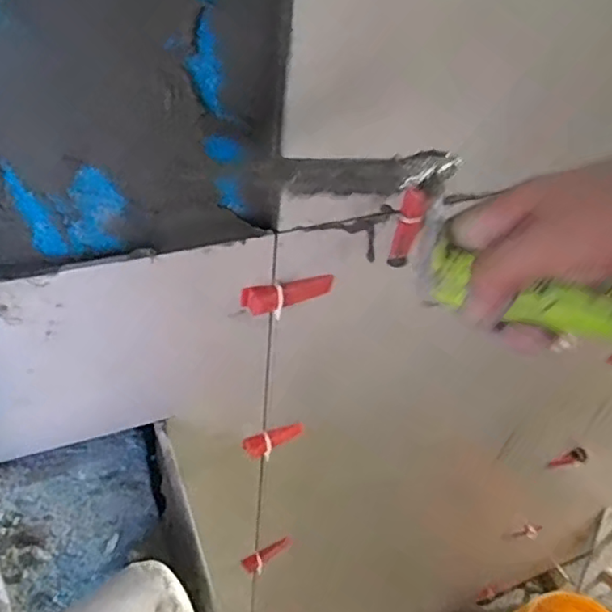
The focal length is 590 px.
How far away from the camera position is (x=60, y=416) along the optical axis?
51.7 centimetres

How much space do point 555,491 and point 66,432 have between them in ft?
4.401

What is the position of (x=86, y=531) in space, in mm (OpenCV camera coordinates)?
(-182, 187, 488)

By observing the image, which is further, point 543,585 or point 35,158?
point 543,585

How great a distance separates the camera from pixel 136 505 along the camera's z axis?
50.8 cm

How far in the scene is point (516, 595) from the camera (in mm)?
1502

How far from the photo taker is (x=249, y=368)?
0.571m

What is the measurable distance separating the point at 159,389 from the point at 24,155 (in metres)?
0.251

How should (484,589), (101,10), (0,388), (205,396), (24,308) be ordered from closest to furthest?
(101,10) → (24,308) → (0,388) → (205,396) → (484,589)

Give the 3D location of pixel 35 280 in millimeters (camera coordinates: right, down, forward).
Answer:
(-193, -18, 414)

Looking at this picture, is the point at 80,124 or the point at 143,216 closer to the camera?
the point at 80,124

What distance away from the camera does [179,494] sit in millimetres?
513

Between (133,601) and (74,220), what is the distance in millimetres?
262

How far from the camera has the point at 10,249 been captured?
0.412 m

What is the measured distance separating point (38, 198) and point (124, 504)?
0.885 ft

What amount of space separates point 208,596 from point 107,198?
30.6 cm

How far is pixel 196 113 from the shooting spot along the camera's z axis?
40.4cm

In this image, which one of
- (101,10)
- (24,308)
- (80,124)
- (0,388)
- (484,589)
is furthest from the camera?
(484,589)

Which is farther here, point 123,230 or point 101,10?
point 123,230

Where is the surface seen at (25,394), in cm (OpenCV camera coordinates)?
(-23.3, 7.3, 48.2)

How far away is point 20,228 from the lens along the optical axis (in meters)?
0.406

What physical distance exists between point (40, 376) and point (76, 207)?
0.505ft

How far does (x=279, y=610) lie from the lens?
1.362 metres
